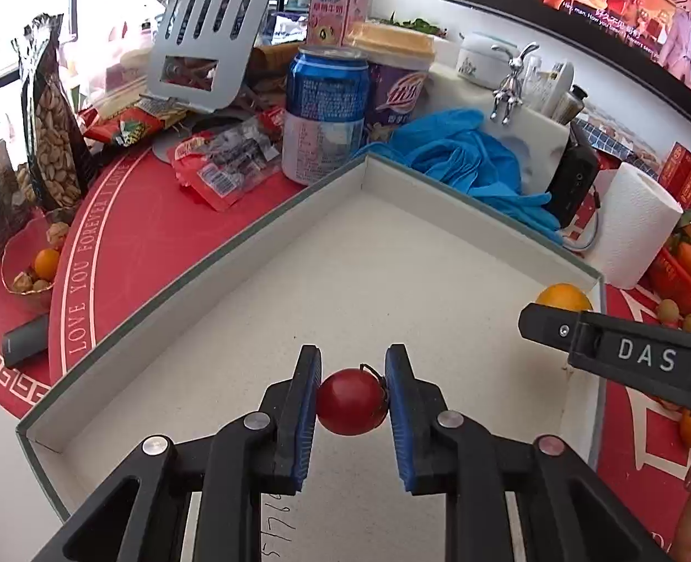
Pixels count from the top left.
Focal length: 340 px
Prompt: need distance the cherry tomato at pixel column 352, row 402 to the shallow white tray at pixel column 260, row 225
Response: Roughly 115 mm.

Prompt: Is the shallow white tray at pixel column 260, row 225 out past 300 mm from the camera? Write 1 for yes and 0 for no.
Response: 0

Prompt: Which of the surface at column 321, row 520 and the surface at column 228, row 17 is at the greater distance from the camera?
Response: The surface at column 228, row 17 is farther.

